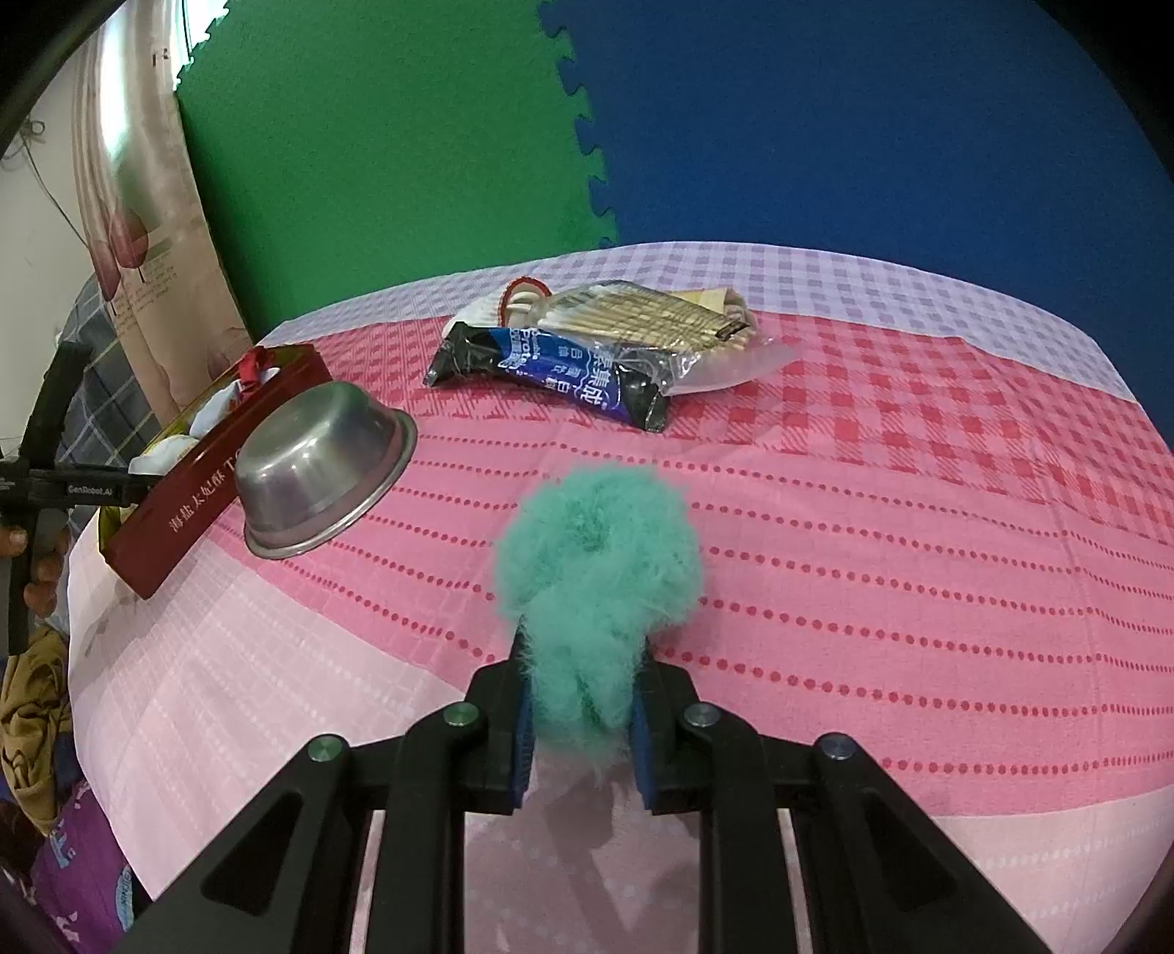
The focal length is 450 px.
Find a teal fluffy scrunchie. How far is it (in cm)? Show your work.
Pixel: (601, 555)
Edge pixels: (525, 630), (702, 578)
Apparent size = sqrt((702 - 525)**2 + (630 - 578)**2) = 184 px
True size ~ 4.5 cm
Depth = focal length * true size / apparent size = 450 * 4.5 / 184 = 11.0 cm
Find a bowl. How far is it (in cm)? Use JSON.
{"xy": [320, 461], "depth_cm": 19.9}
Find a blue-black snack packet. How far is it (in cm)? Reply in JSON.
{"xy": [527, 356], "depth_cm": 23.6}
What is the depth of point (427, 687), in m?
0.134
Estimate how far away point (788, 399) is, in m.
0.203
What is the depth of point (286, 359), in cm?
32.0
